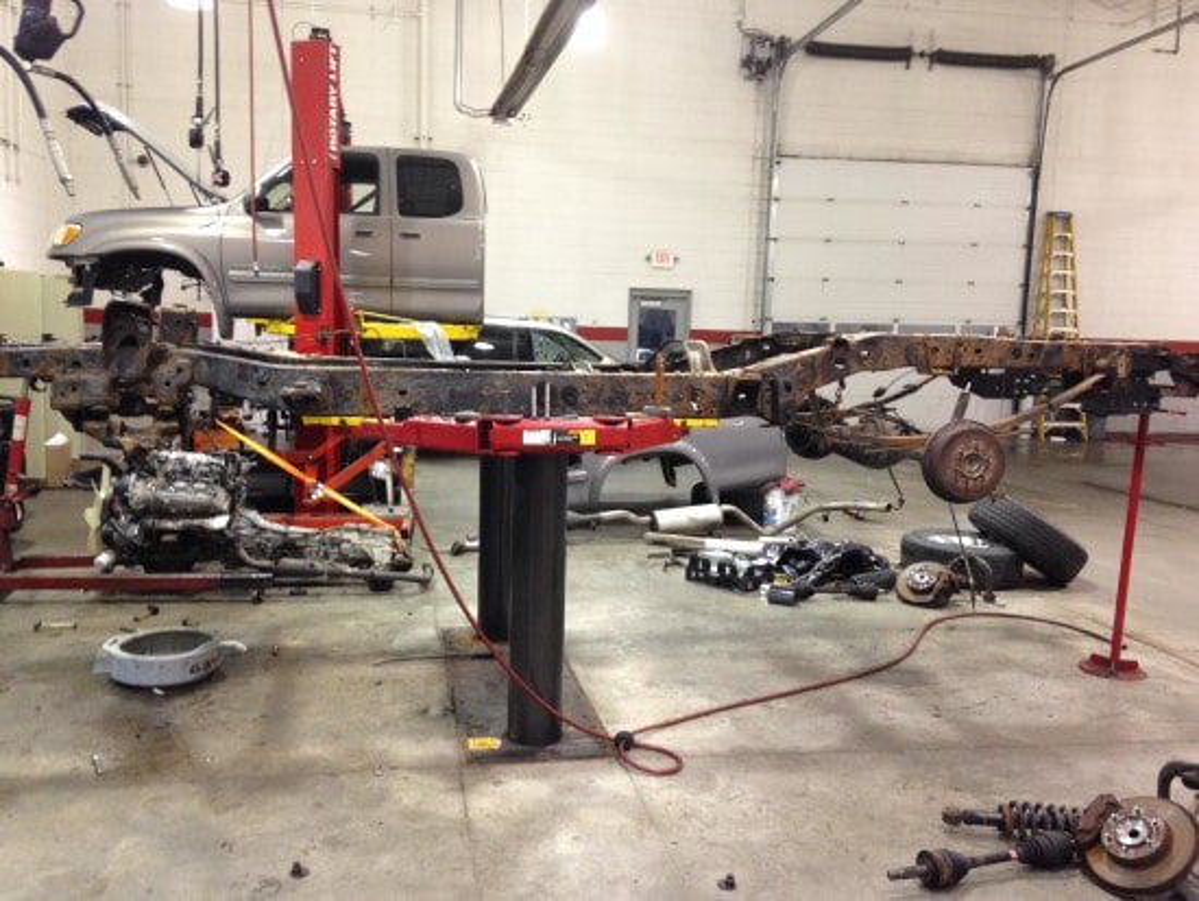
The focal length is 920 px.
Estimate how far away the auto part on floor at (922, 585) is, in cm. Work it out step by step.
Edge pixels: (895, 585), (958, 585)
Real size: about 35.0 cm
Size in pixels = 958 - 895 = 63 px
Distance from the camera = focal length * real size / size in pixels = 920 * 35.0 / 63 = 511.1 cm
